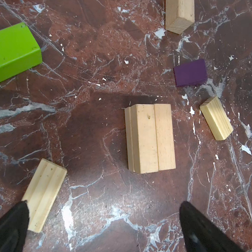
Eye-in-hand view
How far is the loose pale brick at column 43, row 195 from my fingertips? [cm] 9.1 centimeters.
